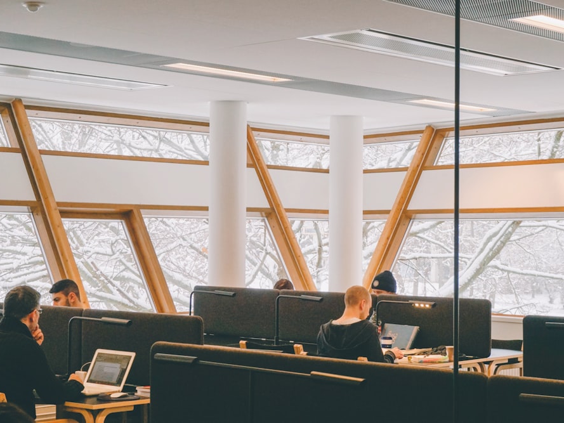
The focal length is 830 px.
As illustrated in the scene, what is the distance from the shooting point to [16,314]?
4334mm

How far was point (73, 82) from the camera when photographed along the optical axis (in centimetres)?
786

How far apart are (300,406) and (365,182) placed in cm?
837

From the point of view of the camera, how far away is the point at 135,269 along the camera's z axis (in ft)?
32.1

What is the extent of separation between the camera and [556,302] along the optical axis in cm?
973

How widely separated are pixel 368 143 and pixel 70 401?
7.50 metres

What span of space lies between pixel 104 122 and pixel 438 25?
5101 mm

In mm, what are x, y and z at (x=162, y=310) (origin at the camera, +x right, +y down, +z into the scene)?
(-1376, 1142, 9651)

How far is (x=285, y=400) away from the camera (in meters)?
2.89

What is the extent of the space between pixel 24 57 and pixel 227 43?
1801 mm

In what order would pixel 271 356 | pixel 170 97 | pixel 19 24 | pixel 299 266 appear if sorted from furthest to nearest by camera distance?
pixel 299 266 > pixel 170 97 > pixel 19 24 > pixel 271 356

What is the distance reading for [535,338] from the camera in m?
4.62

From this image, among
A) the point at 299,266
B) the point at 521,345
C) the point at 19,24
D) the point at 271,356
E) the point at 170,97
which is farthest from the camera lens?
the point at 299,266

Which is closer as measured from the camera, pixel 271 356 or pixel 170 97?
pixel 271 356

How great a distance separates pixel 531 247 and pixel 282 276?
10.2 ft

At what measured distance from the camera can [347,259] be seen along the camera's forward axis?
31.8 ft

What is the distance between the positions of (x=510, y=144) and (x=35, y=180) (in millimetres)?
5472

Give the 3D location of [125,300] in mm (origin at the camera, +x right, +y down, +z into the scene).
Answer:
(-1806, 1035, 9687)

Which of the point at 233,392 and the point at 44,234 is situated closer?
the point at 233,392

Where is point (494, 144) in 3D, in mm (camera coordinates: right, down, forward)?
(2579, -809, 10101)

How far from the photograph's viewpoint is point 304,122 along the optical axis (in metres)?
10.4

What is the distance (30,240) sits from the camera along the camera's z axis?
8.98 meters

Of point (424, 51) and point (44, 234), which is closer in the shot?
point (424, 51)
